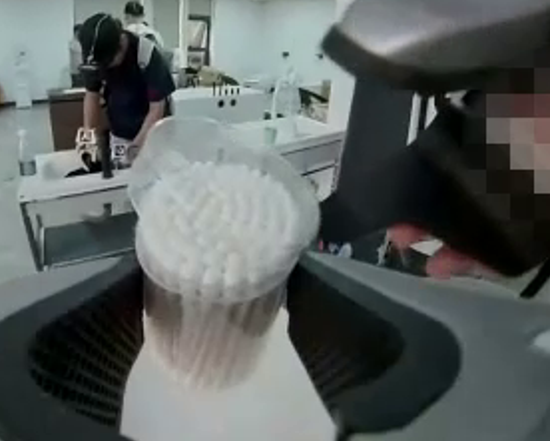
**Question:** Of the spot at pixel (x=42, y=256) and the spot at pixel (x=22, y=74), is the latter farther from the camera?
**Answer:** yes

**Question:** Of the spot at pixel (x=463, y=44) and the spot at pixel (x=98, y=80), is the latter farther from the camera?
**Answer:** yes

**Question:** Of the spot at pixel (x=96, y=48) and the spot at pixel (x=186, y=40), is the latter farther from the camera?
**Answer:** yes

**Question:** Give me the range from the camera to the spot at pixel (x=108, y=42). No need to be exact. Answer in a sentence.
**Answer:** The range from the camera to the spot at pixel (x=108, y=42) is 90 cm.

**Question:** Using depth, how far is the spot at pixel (x=98, y=80) from the spot at pixel (x=22, y=74)? No need to be exact. Answer in a sentence.
**Answer:** Taking depth into account, the spot at pixel (x=98, y=80) and the spot at pixel (x=22, y=74) are 498 cm apart.

**Question:** Measure how far the spot at pixel (x=42, y=256) and the spot at pixel (x=186, y=40) are from each other. No need to be exact. Answer in a sentence.
**Answer:** The actual distance between the spot at pixel (x=42, y=256) and the spot at pixel (x=186, y=40) is close to 496 cm.

